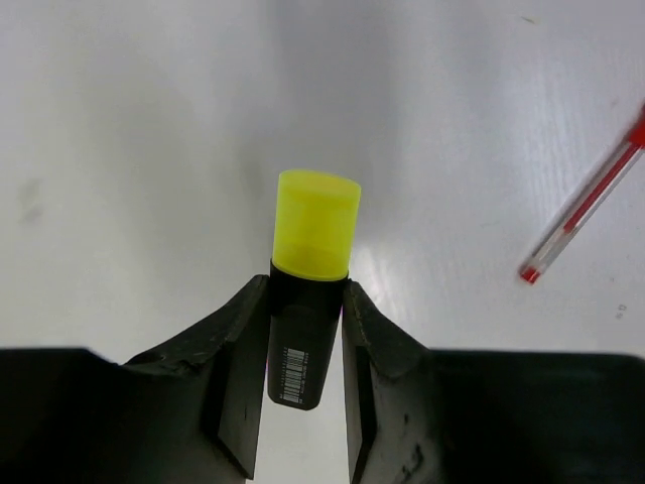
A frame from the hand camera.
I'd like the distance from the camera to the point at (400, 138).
I'd estimate 20.5 centimetres.
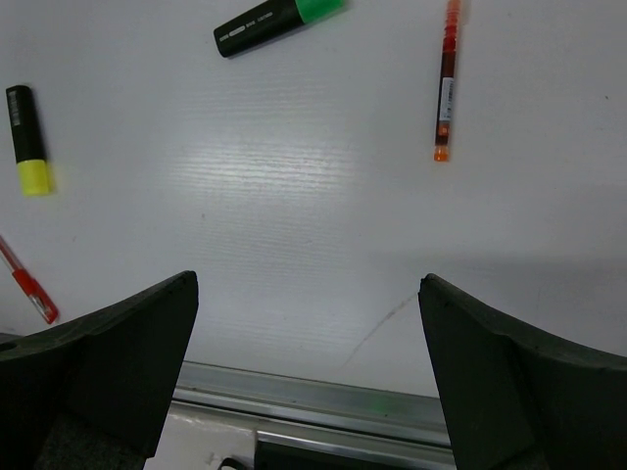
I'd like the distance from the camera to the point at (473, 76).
I'd estimate 27.1 centimetres.
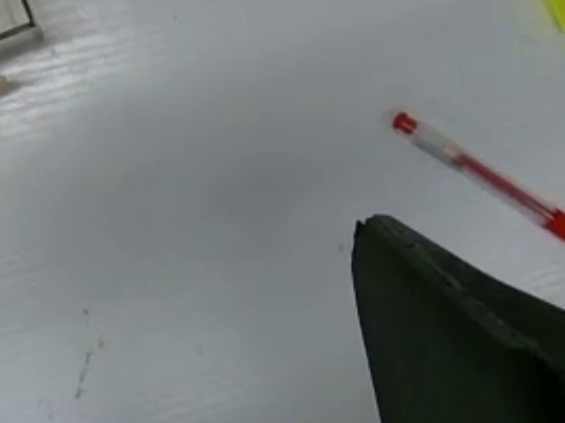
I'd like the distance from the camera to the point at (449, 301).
I'd estimate 10.4 centimetres.
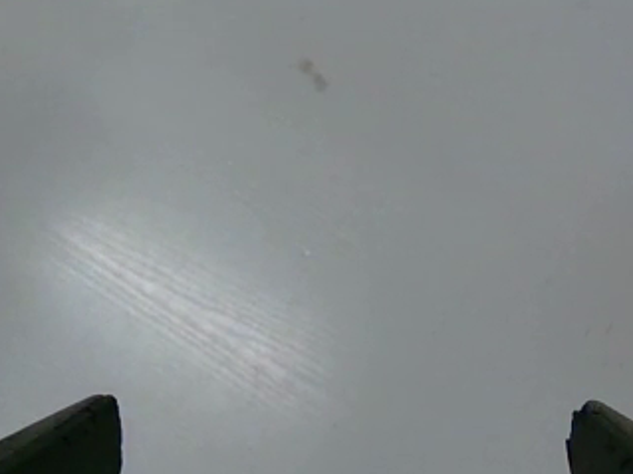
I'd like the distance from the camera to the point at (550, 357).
I'd estimate 46.5 centimetres.
